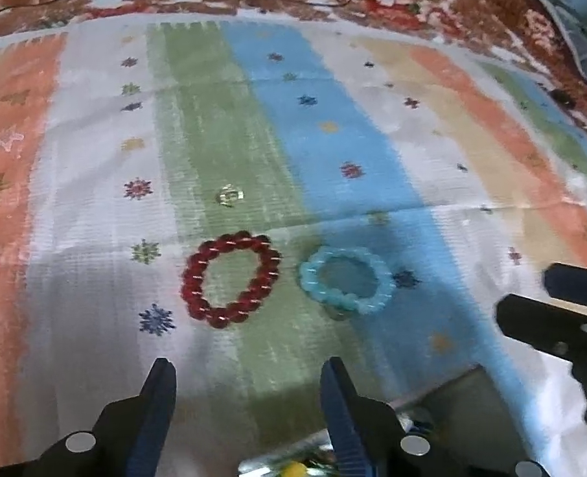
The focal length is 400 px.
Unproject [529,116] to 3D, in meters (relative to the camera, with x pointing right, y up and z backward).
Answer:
(0.424, 0.222, -0.600)

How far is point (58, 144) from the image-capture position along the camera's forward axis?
0.309m

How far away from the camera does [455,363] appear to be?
262 millimetres

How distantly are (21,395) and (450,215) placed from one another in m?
0.375

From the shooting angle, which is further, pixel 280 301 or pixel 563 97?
pixel 563 97

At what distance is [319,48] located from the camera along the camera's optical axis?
535mm

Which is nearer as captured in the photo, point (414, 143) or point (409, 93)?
point (414, 143)

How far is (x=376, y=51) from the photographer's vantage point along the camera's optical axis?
579 mm

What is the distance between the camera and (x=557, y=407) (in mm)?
250

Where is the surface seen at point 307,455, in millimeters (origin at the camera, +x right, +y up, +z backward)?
(10, -114, -189)

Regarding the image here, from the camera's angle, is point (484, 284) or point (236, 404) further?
point (484, 284)

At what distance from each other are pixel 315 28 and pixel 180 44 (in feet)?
0.787

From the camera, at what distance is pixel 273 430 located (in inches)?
8.25

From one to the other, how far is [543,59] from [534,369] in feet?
3.372

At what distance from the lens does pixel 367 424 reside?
0.283ft

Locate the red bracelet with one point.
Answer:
(232,279)

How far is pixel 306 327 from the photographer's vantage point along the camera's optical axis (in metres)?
0.258

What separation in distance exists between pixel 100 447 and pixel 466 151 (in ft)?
1.545
